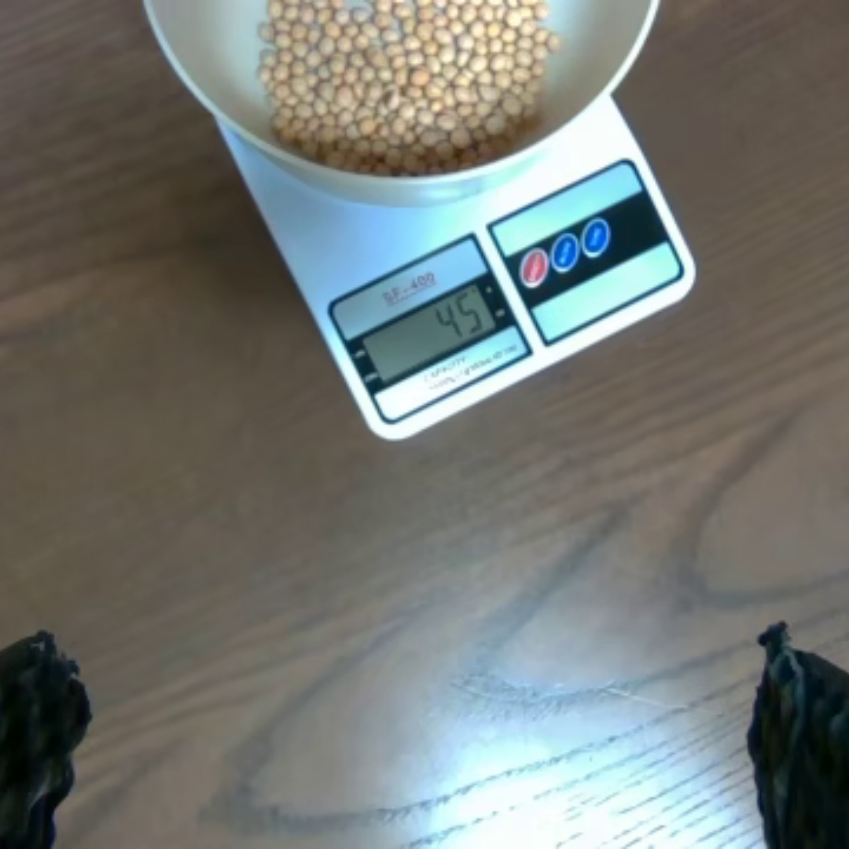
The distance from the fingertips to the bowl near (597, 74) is 0.22 meters.
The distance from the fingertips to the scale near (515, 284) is 0.24 meters.
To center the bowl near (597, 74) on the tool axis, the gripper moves 0.06 meters right and 0.07 meters up.
